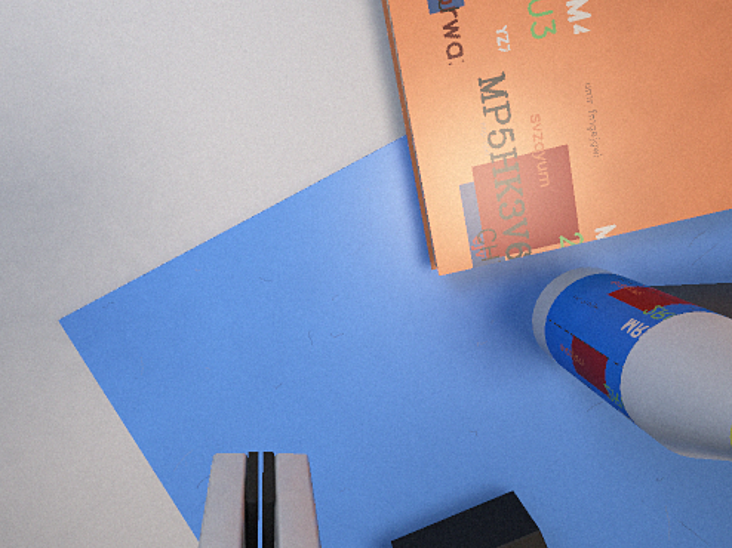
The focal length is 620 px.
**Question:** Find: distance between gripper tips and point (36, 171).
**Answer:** roughly 223 mm

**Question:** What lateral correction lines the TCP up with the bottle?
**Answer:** right 139 mm

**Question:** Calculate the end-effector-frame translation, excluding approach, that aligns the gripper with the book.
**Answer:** right 137 mm, up 99 mm

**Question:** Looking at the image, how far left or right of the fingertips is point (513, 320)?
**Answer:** right 127 mm

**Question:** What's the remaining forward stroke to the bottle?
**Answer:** roughly 88 mm

